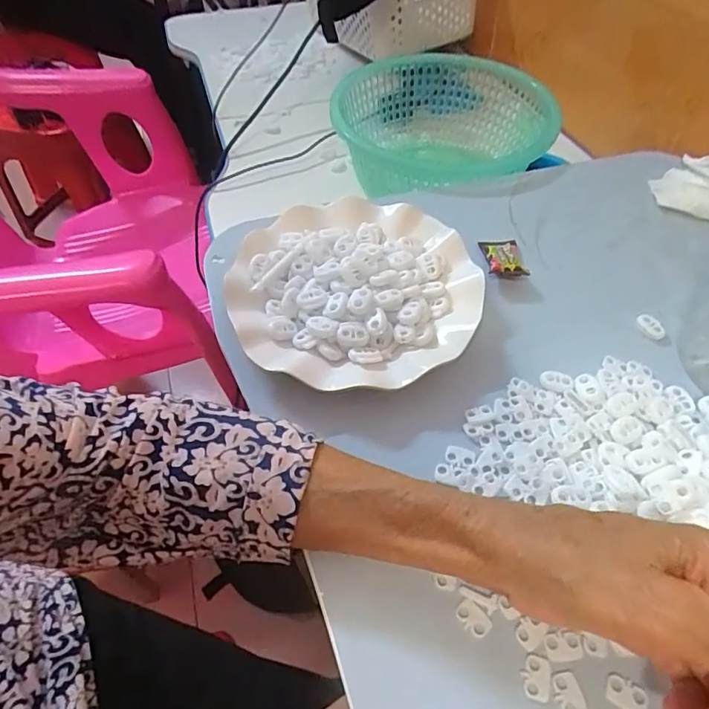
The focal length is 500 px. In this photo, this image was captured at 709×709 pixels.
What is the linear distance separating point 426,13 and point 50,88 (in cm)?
64.2

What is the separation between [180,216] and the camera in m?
1.07

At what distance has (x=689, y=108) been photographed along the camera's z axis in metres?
0.51

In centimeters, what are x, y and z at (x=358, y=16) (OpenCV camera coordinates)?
(0.6, -48.1, 71.6)

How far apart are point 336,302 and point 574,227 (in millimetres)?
236

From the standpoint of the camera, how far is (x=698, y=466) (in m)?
0.29

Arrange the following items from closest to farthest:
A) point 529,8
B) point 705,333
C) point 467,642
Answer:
point 467,642 → point 705,333 → point 529,8

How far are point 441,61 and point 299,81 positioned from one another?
0.29m

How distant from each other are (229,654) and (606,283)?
44.2 cm

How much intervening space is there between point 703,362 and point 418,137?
0.47 m

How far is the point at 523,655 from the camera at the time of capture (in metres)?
0.25

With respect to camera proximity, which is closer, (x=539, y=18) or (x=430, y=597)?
(x=430, y=597)

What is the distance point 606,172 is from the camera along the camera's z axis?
496mm

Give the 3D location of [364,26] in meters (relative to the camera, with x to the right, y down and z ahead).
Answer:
(0.015, -0.489, 0.749)

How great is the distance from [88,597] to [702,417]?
1.512ft

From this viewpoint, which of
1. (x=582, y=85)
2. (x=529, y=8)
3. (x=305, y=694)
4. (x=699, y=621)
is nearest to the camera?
(x=699, y=621)

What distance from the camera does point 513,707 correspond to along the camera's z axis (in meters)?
0.23

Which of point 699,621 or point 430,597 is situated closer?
point 699,621

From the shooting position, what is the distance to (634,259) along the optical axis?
422 millimetres

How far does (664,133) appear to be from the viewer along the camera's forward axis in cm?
53.8

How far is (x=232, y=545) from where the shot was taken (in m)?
0.26

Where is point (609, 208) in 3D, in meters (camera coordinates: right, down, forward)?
(0.233, -0.133, 0.459)

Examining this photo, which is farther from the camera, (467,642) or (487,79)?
(487,79)
